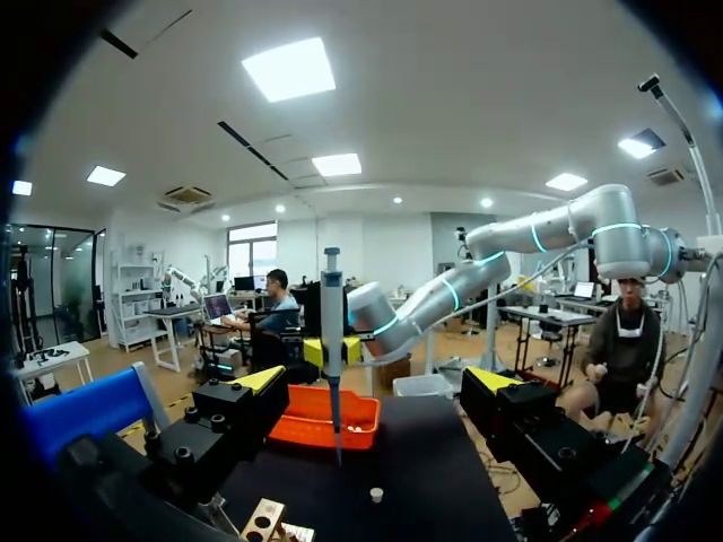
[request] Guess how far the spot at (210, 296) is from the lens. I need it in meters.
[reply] About 1.86 m from the camera.
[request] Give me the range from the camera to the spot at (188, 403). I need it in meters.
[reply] Close to 1.52 m.
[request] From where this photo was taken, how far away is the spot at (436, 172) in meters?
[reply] 3.30 m, roughly.
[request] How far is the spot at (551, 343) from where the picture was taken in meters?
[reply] Maybe 2.33 m.
